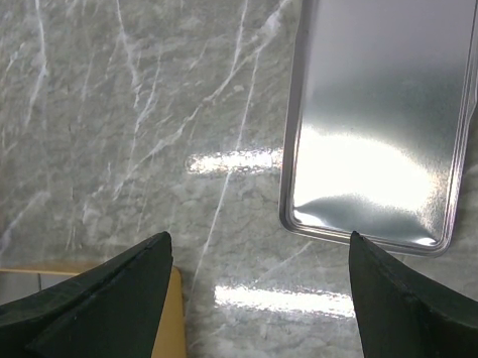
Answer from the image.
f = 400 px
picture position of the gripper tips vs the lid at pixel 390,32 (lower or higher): Lower
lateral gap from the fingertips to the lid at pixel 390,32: Right: 0.08 meters
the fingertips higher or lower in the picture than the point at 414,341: Higher
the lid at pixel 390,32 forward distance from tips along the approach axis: 0.17 meters
